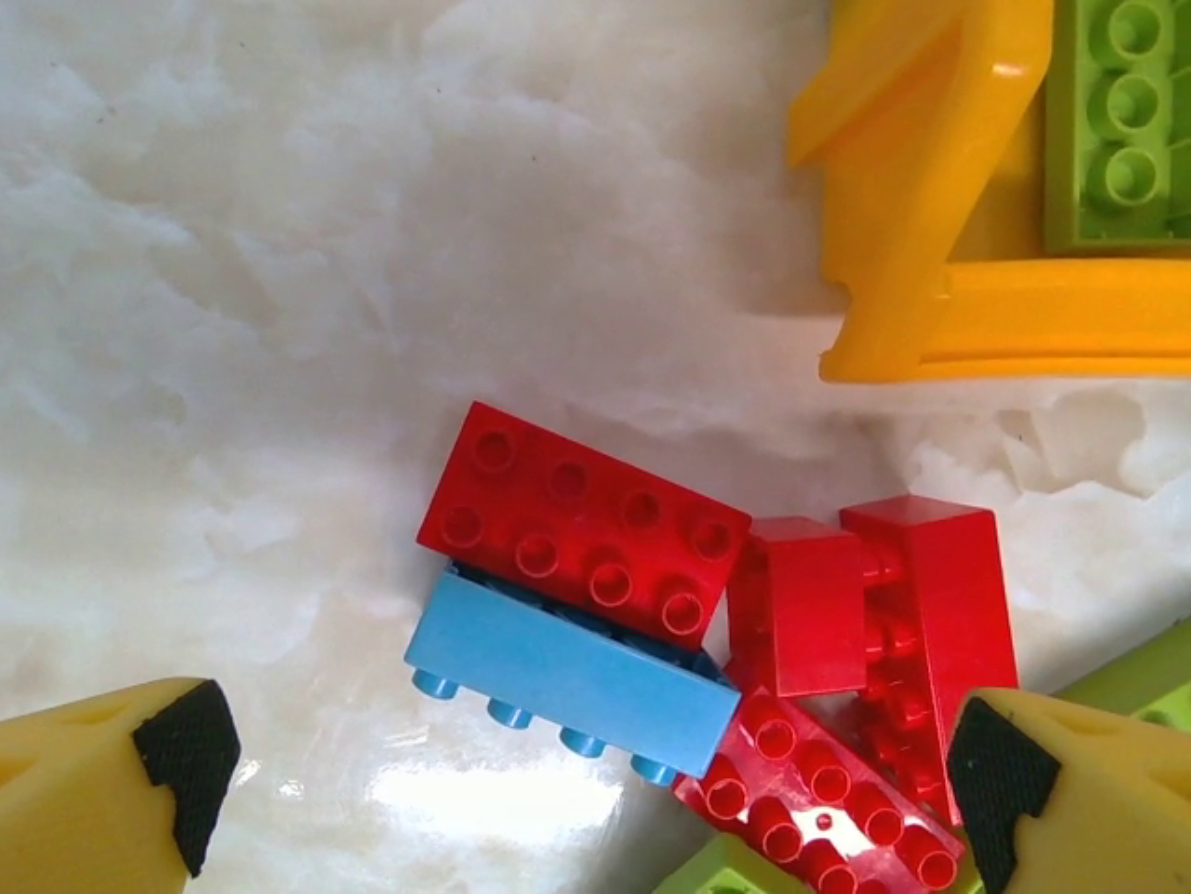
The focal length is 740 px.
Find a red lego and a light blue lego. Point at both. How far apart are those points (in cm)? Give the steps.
Red lego: at (587, 522), depth ~ 15.2 cm
Light blue lego: at (566, 675), depth ~ 14.0 cm
Offset across the image ~ 2.8 cm
Depth offset = 15.2 - 14.0 = 1.2 cm
Distance = sqrt(offset across the image**2 + depth offset**2) = sqrt(2.8**2 + 1.2**2) = 3.0 cm
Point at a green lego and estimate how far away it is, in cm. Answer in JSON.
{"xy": [1115, 110], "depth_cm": 16.6}
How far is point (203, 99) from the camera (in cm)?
15.9
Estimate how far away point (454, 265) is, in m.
0.165
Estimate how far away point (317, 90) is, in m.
0.161
